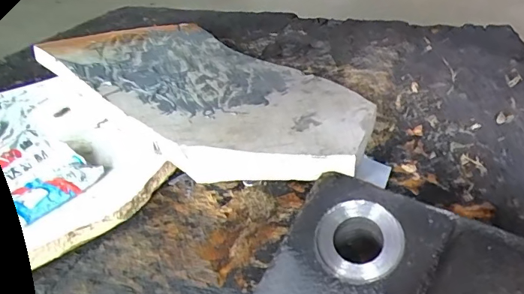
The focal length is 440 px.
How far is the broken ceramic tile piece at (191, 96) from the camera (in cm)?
23.7
